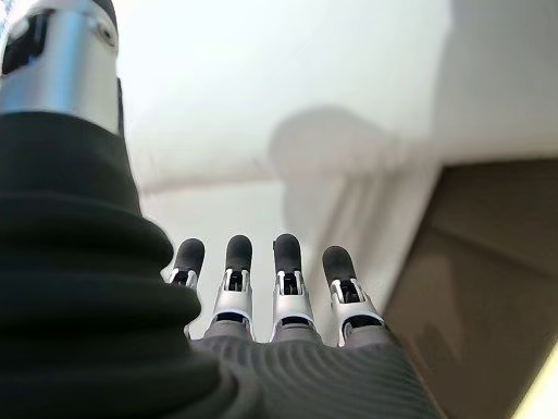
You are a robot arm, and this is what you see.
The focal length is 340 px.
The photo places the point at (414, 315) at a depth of 49.4 cm.
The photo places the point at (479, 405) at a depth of 43.3 cm.
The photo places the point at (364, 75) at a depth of 37.1 cm.
